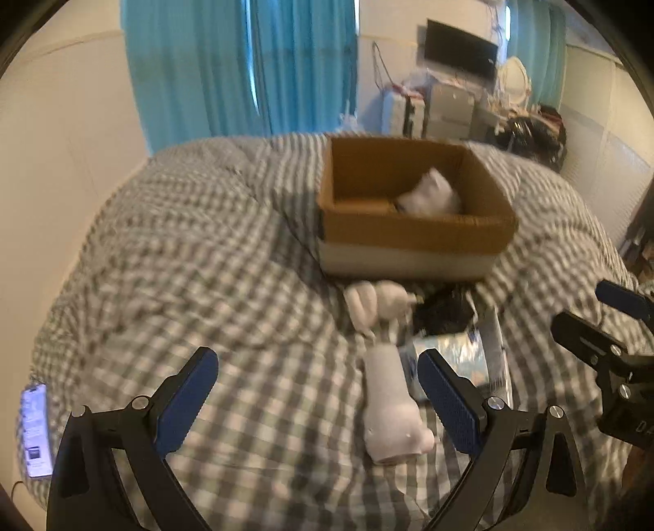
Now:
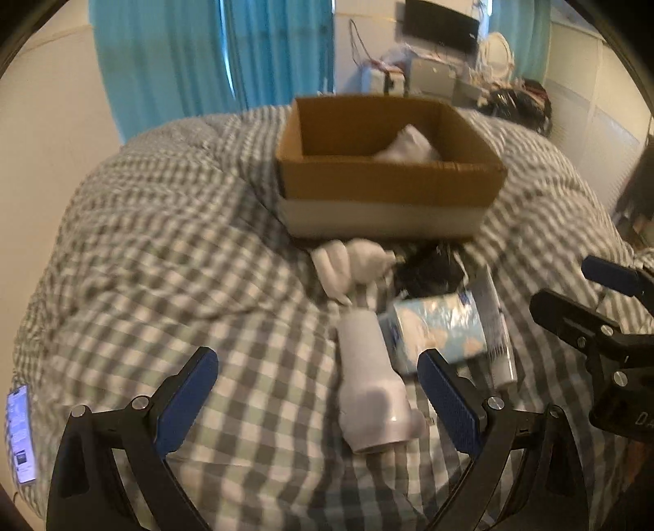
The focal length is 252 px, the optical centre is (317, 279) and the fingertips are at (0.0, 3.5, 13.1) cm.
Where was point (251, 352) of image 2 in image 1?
[296, 378]
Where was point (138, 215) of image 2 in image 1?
[181, 242]
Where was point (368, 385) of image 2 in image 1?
[388, 407]
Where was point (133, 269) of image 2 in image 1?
[183, 297]
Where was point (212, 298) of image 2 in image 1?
[259, 329]
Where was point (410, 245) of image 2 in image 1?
[429, 286]
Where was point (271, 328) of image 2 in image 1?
[311, 358]
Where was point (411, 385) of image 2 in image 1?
[423, 409]
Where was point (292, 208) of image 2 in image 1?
[328, 250]
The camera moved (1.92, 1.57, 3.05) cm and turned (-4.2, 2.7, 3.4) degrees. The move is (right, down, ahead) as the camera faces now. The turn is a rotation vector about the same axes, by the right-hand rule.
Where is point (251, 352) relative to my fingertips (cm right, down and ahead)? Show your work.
Same point in image 1: (296, 378)
Lens distortion: small
Corrected for the turn = (296, 378) rotated by (4.2, -2.7, -3.4) degrees = (290, 359)
Parallax in x = 290 - 251 = 39 px
Pixels from centre = 290 - 317 = -27 px
Depth = (focal length * move right - pixels from centre * move ahead) / parallax = (252 * 1.92 - (-27) * 3.05) / 39 = (483.84 - (-82.35)) / 39 = 566.19 / 39 = 14.5 cm
Right of the camera: about -4.0 cm
Down from the camera: about 4.4 cm
Offset = (right, down, depth) - fingertips = (-4.0, 4.4, 14.5) - (0.0, 3.5, 13.1) = (-4.0, 0.9, 1.4) cm
Would closing now pinch that exact spot? maybe
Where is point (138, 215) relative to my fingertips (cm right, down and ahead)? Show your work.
Same point in image 1: (181, 242)
Lens distortion: too large to triangulate
Depth by eye: about 19.1 cm
Right of the camera: about -17.2 cm
Down from the camera: about -6.2 cm
Offset = (right, down, depth) - fingertips = (-17.2, -6.2, 19.1) - (0.0, 3.5, 13.1) = (-17.2, -9.7, 6.0) cm
Would closing now pinch that exact spot? no
